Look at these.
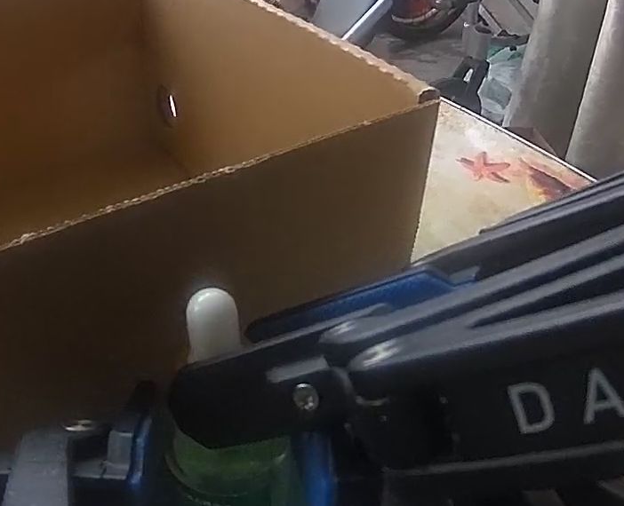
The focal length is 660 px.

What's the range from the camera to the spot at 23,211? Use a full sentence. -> The depth of the spot at 23,211 is 31.5 centimeters.
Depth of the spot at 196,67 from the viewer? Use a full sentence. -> The photo places the spot at 196,67 at a depth of 30.2 centimeters.
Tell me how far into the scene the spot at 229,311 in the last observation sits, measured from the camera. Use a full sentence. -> Measured from the camera, the spot at 229,311 in the last observation is 13.9 centimeters away.
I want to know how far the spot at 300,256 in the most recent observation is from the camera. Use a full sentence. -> The distance from the camera to the spot at 300,256 in the most recent observation is 18.3 centimeters.
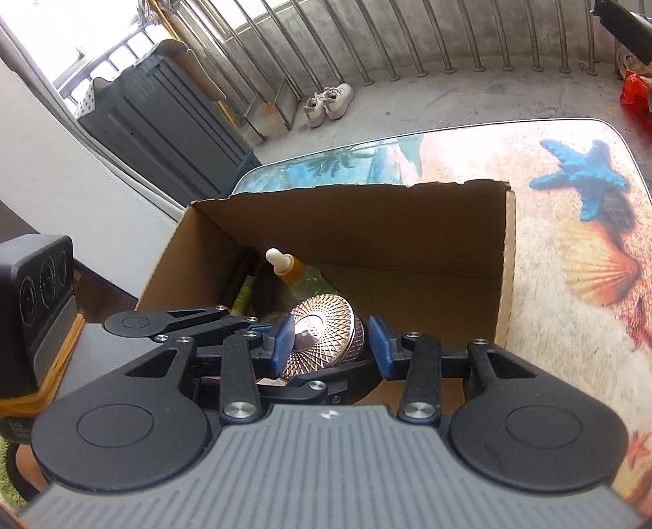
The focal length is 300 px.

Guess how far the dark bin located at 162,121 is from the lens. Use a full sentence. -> The z-distance from the camera to the dark bin located at 162,121 is 92.7 centimeters.
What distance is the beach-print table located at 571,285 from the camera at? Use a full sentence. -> The range from the camera to the beach-print table located at 571,285 is 19.5 centimeters.
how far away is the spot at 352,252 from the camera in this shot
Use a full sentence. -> The z-distance from the camera to the spot at 352,252 is 28.2 centimeters.
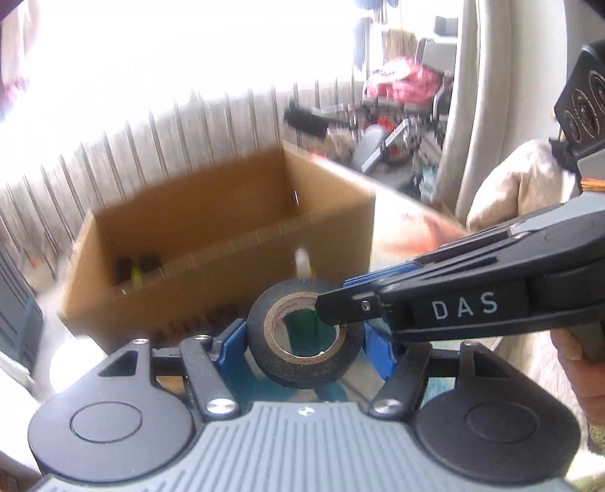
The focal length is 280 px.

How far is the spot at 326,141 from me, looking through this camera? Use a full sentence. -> Along the camera's viewing axis, the spot at 326,141 is 157.2 centimeters out.
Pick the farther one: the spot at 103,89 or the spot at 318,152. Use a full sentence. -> Of the spot at 103,89 and the spot at 318,152, the one sitting further away is the spot at 318,152.
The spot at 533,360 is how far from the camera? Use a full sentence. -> The distance from the camera to the spot at 533,360 is 24.5 centimeters.
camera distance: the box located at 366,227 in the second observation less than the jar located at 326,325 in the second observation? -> no
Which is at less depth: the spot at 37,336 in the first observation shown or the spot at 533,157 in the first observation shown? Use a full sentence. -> Comparing the spot at 37,336 in the first observation shown with the spot at 533,157 in the first observation shown, the nearer to the camera is the spot at 37,336 in the first observation shown.
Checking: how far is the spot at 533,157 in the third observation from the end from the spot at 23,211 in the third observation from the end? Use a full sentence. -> As the crow flies, the spot at 533,157 in the third observation from the end to the spot at 23,211 in the third observation from the end is 29.3 centimeters.
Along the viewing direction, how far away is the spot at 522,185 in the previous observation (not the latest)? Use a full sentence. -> The scene depth at the spot at 522,185 in the previous observation (not the latest) is 26.3 centimeters.
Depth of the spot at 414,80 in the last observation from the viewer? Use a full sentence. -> Relative to the camera, the spot at 414,80 in the last observation sits at a depth of 99.6 centimeters.
